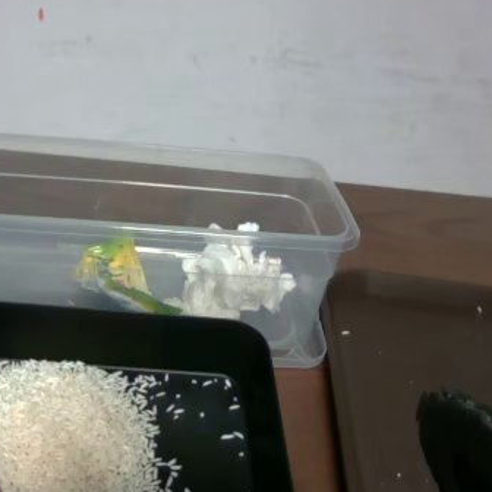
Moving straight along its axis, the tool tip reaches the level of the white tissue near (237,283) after 19 cm.
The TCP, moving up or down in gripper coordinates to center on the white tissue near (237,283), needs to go 8 cm down.
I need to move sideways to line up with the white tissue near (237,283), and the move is 3 cm right.
